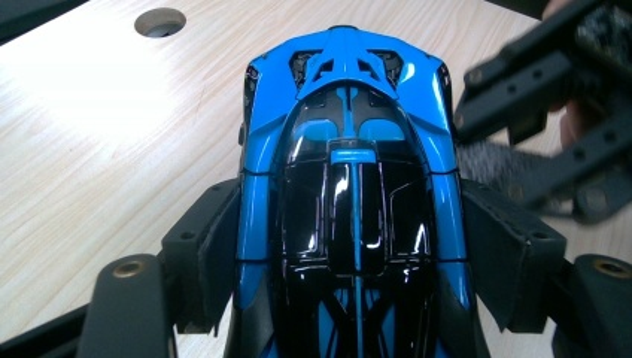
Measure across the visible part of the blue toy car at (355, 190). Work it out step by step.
True size ≈ 5.5 cm
Edges: (242, 190), (458, 190)
Size in the image = 458 − 242 = 216 px
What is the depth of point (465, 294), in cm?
7.5
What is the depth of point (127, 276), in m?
0.061
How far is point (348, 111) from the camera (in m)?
0.087
